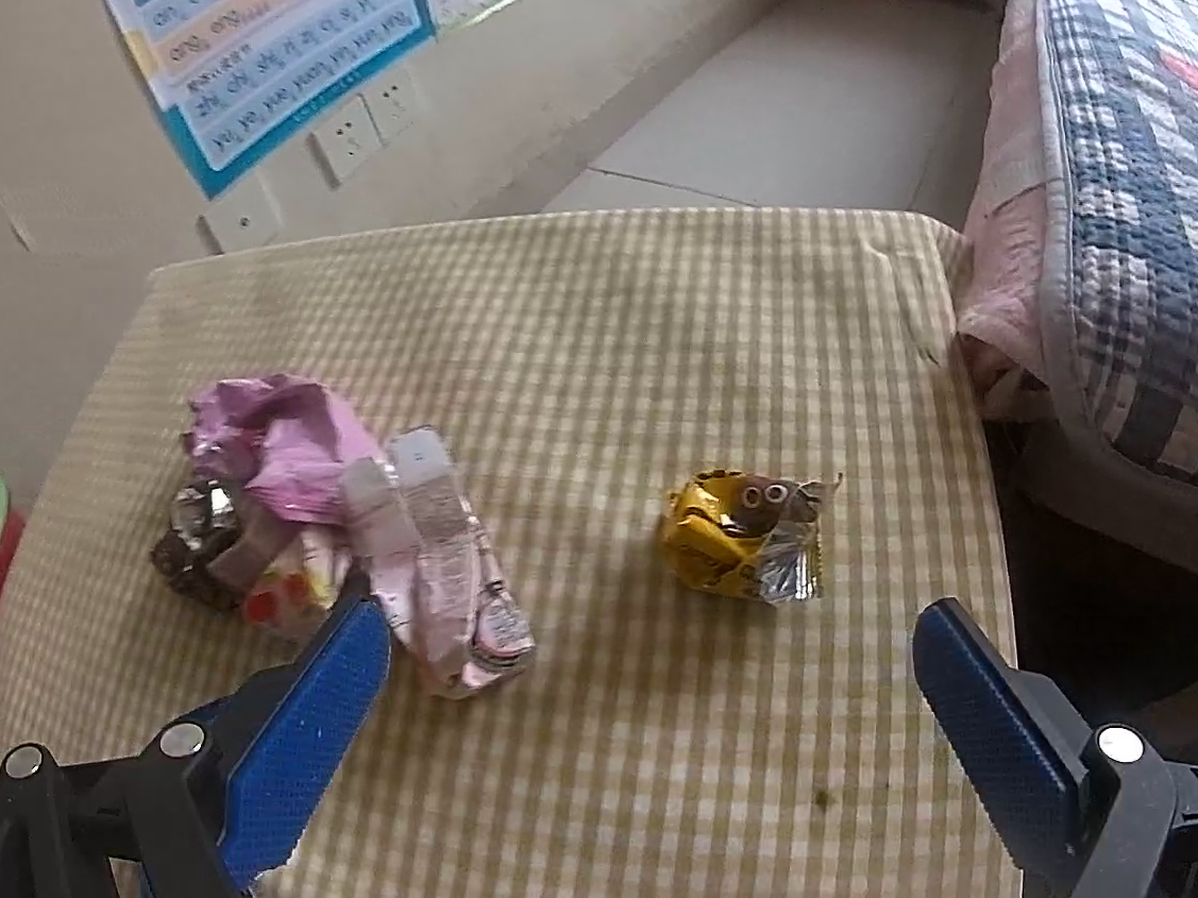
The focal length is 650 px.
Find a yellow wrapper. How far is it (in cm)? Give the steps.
Position in the image: (734, 531)
Endpoints: (734, 596), (752, 474)
Size in the image = √((752 - 734)² + (596 - 474)²) = 123 px
Physical size ≈ 4.0 cm
Depth = focal length × physical size / size in the image = 650 × 4.0 / 123 = 21.1 cm
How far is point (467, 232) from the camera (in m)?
0.356
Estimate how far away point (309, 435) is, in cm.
24.1
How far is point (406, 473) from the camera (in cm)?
22.6
